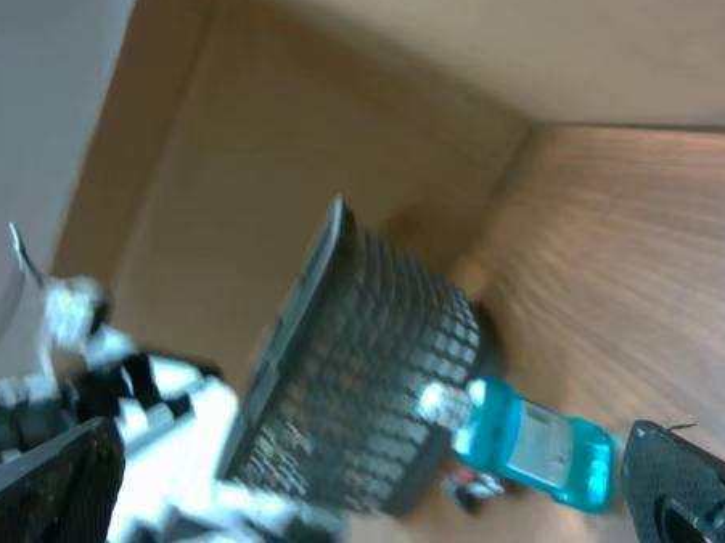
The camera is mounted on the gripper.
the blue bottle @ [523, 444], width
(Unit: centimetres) About 6.5 cm.
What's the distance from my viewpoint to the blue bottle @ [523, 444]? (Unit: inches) I'd estimate 16.6 in.
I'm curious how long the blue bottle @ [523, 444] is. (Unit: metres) Roughly 0.171 m.
